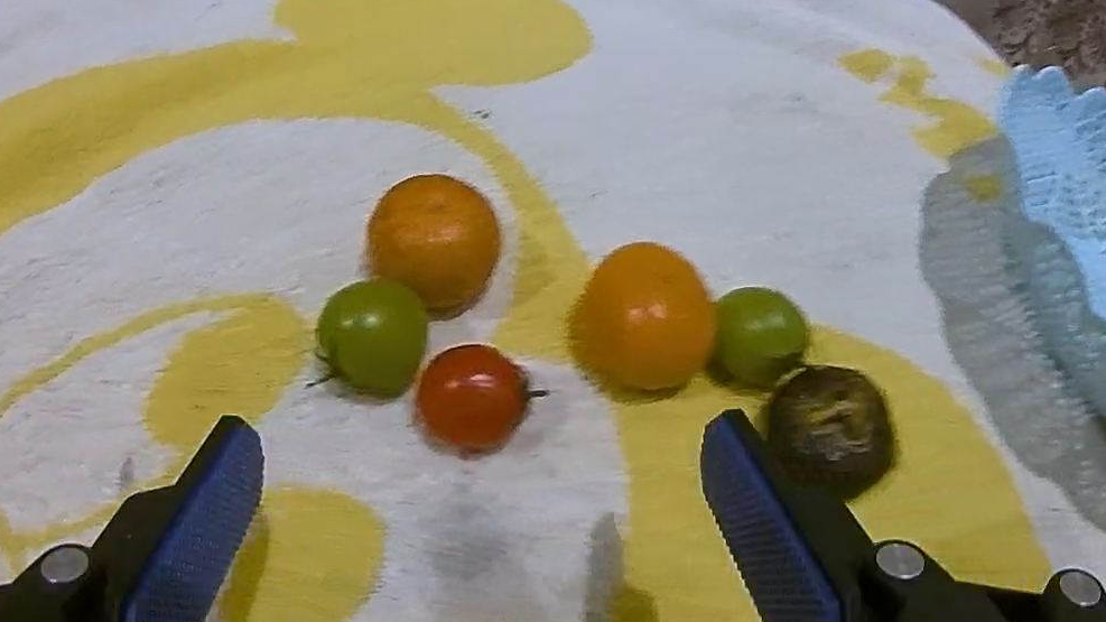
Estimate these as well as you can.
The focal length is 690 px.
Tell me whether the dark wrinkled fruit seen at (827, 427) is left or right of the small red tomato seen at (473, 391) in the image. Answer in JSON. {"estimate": "right"}
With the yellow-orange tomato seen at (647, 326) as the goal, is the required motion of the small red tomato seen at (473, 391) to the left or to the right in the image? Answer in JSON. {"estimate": "right"}
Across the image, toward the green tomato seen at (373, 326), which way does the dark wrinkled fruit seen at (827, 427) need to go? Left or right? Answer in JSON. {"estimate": "left"}
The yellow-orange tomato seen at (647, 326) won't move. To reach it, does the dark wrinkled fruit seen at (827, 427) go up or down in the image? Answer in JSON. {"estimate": "up"}
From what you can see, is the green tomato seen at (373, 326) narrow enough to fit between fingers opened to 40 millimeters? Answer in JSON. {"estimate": true}
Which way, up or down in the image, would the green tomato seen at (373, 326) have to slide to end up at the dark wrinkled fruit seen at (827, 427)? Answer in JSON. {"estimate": "down"}
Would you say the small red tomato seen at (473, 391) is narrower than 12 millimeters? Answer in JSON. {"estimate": false}
